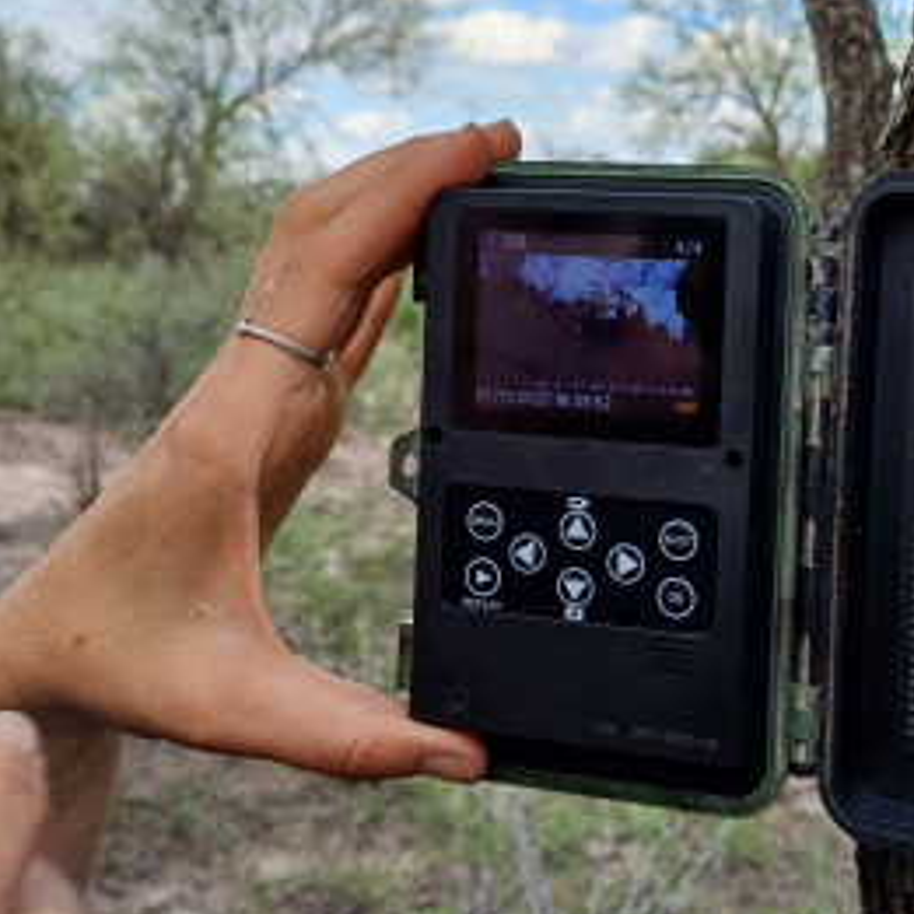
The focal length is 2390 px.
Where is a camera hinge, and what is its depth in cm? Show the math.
Location: (814, 502)
Endpoints: (807, 768), (828, 229)
Apparent size = √((828 − 807)² + (768 − 229)²) = 539 px
Physical size ≈ 11.6 cm
Depth = focal length × physical size ÷ apparent size = 2390 × 11.6 ÷ 539 = 51.4 cm
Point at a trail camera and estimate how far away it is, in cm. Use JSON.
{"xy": [884, 506], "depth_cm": 51.0}
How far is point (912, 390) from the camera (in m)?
0.508
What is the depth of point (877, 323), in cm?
51.1
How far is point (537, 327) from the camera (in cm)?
51.9
